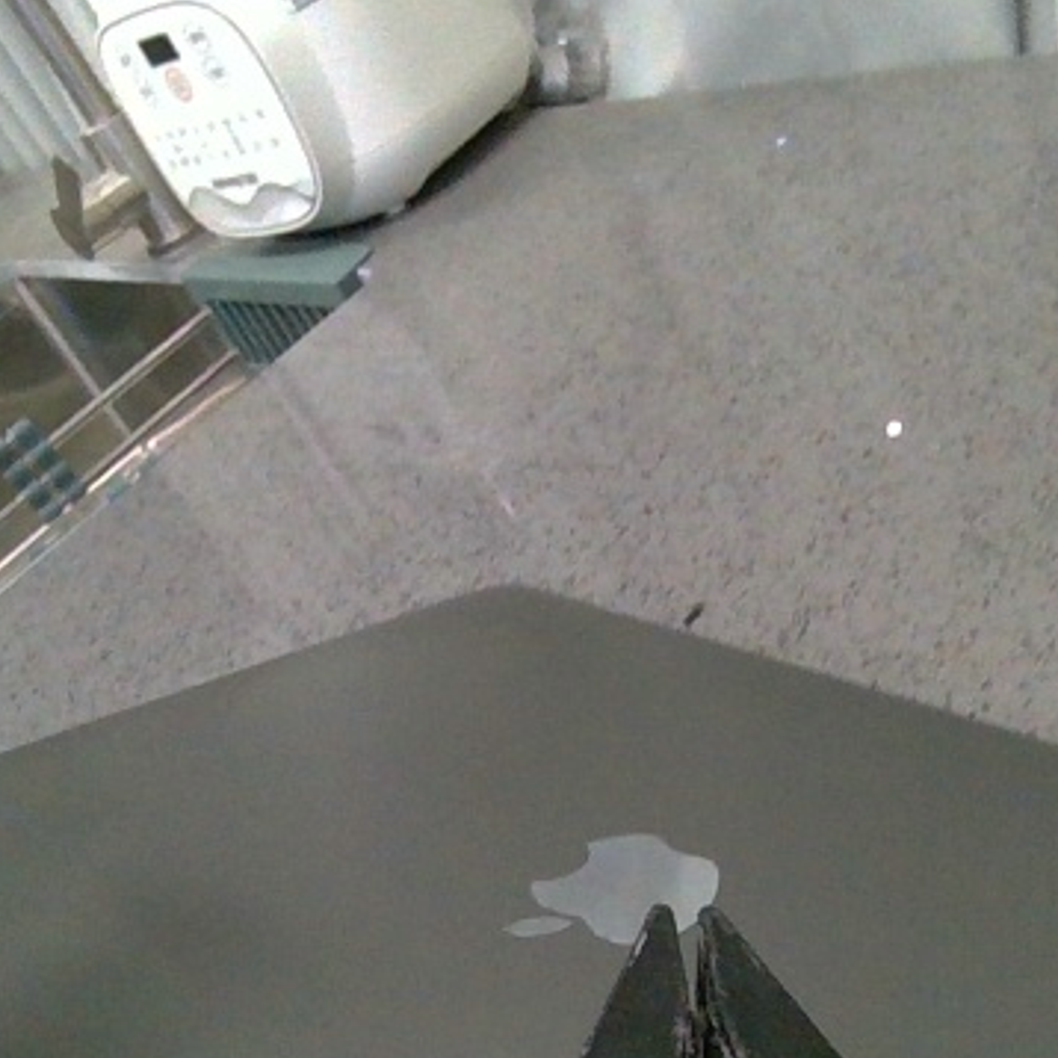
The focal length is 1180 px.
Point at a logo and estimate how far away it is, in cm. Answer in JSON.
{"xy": [633, 873], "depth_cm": 26.4}
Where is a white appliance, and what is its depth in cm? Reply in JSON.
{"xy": [299, 84], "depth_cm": 61.8}
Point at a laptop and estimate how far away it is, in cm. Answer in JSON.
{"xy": [988, 941], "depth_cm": 22.1}
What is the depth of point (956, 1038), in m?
0.209
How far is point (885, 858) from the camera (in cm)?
24.4
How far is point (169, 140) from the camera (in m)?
0.686
